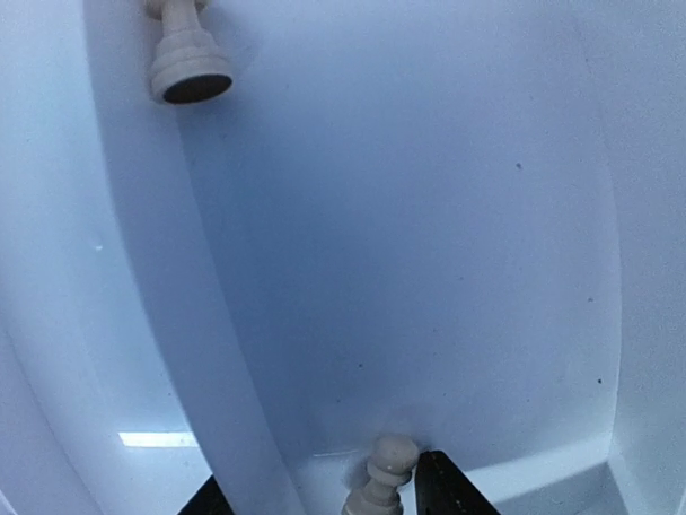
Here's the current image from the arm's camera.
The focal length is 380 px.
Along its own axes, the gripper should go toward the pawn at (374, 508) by 0.9 centimeters to the right and 0.2 centimeters down.
